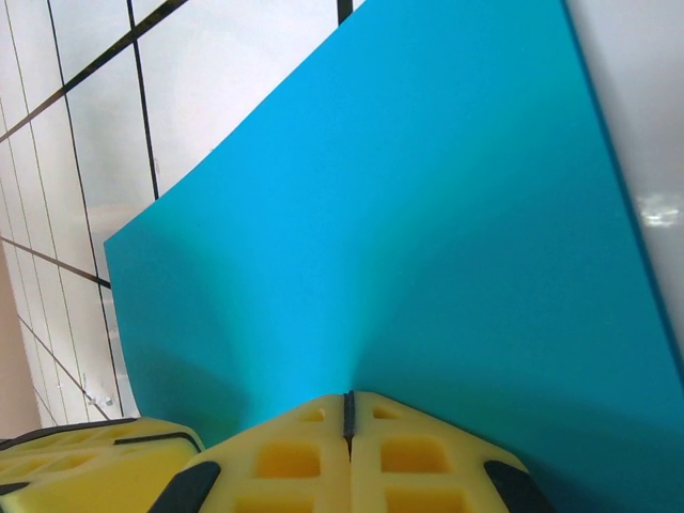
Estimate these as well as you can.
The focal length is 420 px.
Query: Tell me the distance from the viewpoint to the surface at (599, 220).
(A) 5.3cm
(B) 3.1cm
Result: (A)
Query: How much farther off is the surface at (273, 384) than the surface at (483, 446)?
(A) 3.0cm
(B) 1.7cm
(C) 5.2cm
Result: (C)
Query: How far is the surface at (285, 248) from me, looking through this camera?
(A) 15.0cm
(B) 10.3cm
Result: (B)
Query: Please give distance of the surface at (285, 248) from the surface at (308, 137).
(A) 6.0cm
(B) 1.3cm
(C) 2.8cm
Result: (C)
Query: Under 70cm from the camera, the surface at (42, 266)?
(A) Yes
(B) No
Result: (A)
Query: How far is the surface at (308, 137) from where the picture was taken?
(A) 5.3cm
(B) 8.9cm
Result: (B)
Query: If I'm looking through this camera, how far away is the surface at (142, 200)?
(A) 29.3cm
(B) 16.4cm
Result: (B)
